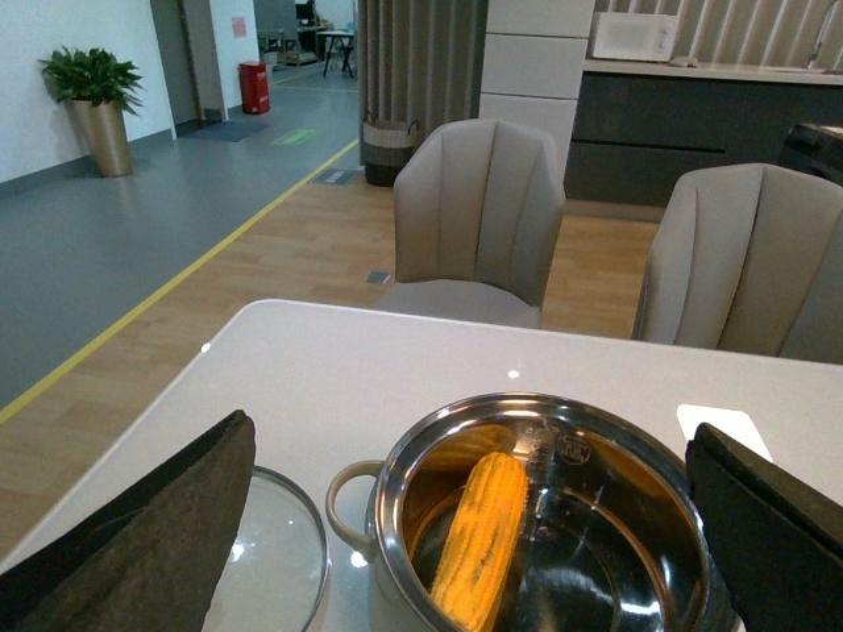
### The corn at [466, 591]: how do the jaws need to move on all three axes to get there (mm)?
right by 21, then down by 250, then forward by 129

### The pot at [613, 556] is the target. How far do I shift sideways and vertically to align (mm)?
right by 147, then down by 305

### How much more must the gripper move forward for its fingers to be level with the pot at [613, 556] (mm)? Number only.
194

